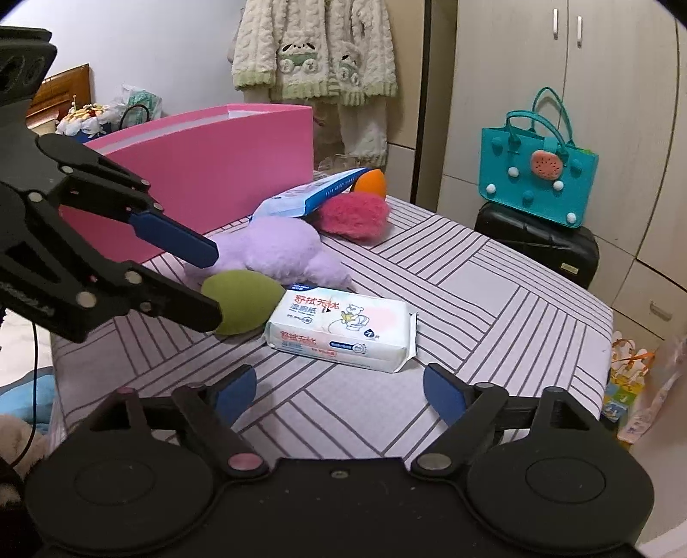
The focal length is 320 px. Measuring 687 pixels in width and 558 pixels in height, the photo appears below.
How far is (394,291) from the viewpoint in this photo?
0.235 metres

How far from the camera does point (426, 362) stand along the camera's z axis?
182 millimetres

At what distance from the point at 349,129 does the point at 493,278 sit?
3.547 ft

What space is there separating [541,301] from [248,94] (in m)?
0.971

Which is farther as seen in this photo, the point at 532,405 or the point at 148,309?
the point at 148,309

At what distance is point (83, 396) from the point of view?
14.3cm

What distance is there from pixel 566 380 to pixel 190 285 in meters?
0.283

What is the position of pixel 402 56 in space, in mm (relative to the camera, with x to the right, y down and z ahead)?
(237, -891, 912)

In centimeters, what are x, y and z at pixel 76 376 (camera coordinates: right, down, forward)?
(-17.2, 5.2, 15.3)

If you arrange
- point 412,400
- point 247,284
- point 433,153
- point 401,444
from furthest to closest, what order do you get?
point 433,153, point 247,284, point 412,400, point 401,444

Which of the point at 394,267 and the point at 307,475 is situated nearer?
the point at 307,475

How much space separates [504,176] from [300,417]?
779mm

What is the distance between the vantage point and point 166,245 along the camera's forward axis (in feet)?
0.552

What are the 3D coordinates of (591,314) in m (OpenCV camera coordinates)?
(0.225, 0.015, 0.218)

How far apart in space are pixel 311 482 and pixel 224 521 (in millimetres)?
18

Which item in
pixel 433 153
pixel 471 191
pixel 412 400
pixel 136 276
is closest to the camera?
pixel 136 276

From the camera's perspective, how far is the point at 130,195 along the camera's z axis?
5.78 inches

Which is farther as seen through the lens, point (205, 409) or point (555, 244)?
point (555, 244)

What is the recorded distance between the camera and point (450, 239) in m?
0.305

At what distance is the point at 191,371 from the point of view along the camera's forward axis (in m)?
0.169

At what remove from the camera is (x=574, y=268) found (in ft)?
2.023

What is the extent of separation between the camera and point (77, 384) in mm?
148

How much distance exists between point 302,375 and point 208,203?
0.205 m
